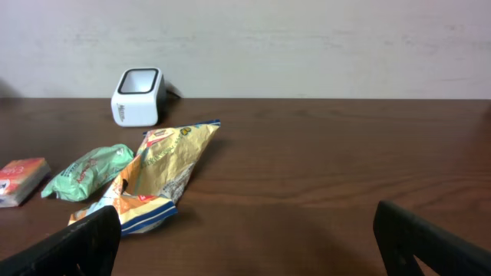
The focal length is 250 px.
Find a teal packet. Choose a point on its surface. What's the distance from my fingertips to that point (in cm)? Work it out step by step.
Where the fingertips would meet: at (242, 228), depth ≈ 9.5 cm
Teal packet: at (96, 168), depth ≈ 33.8 cm
Ahead = object depth − fingertip depth = 33.8 − 9.5 = 24.3 cm
Right of the fingertips ≈ -20.1 cm
Down from the fingertips ≈ 0.8 cm
Straight-line distance = √(ahead² + right² + down²) = √(24.3² + (-20.1)² + 0.8²) = 31.5 cm
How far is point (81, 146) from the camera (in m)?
0.443
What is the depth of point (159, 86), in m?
0.504
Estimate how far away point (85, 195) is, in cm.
30.7
